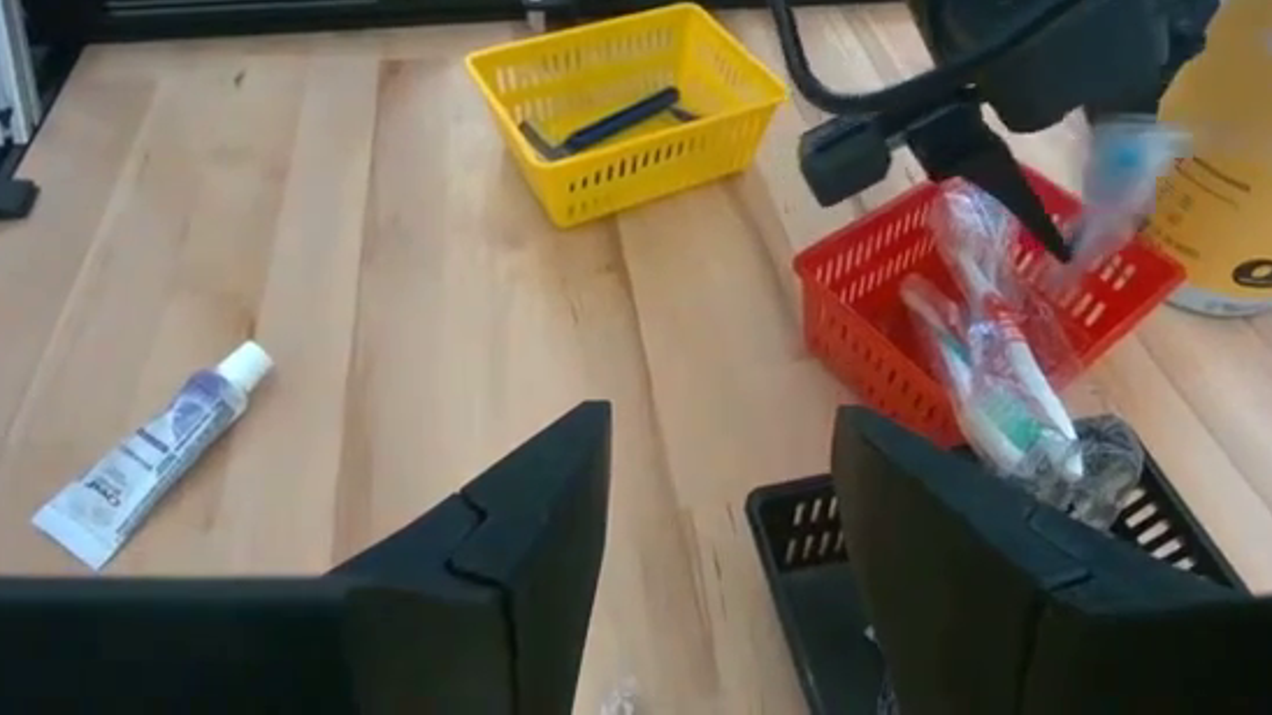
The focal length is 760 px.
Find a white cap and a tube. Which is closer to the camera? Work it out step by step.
White cap: at (247, 365), depth ≈ 32.9 cm
Tube: at (98, 509), depth ≈ 29.2 cm
Depths: 29.2 < 32.9
Closer to the camera: tube
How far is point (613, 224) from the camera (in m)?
0.422
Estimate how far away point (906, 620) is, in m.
0.083
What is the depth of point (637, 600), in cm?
28.8
